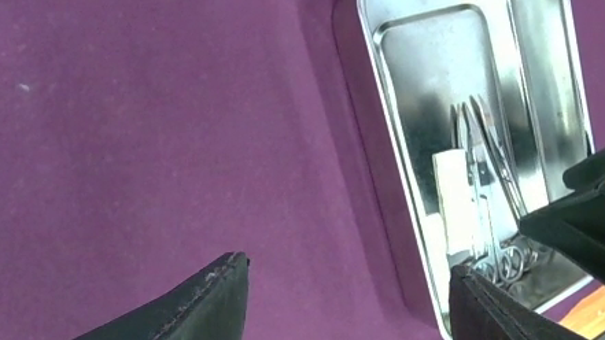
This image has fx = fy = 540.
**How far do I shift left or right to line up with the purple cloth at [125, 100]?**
11.2 centimeters left

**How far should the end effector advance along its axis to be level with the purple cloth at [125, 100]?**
12.3 centimeters

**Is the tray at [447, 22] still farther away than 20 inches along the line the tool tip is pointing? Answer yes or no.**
no

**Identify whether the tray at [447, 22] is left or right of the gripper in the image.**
right

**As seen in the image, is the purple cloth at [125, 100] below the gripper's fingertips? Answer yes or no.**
no

